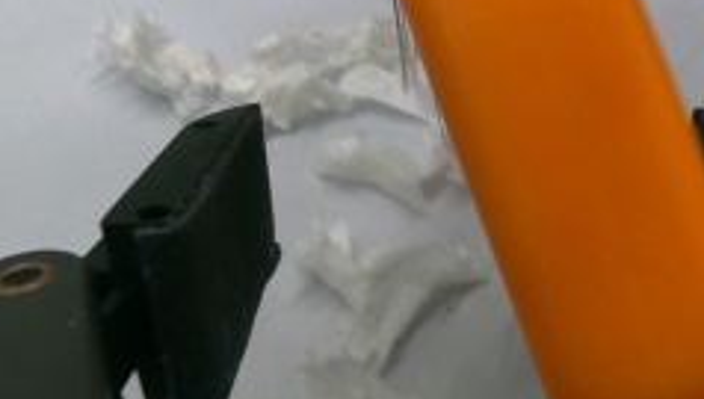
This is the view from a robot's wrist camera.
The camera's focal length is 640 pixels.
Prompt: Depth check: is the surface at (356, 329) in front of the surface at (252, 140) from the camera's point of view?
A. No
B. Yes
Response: A

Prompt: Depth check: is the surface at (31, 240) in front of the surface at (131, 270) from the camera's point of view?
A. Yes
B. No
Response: B

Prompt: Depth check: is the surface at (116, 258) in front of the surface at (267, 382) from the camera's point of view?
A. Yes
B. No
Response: A

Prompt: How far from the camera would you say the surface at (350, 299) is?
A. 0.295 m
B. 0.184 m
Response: B

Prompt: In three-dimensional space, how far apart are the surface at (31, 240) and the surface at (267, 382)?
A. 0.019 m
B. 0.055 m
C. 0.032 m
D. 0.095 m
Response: D

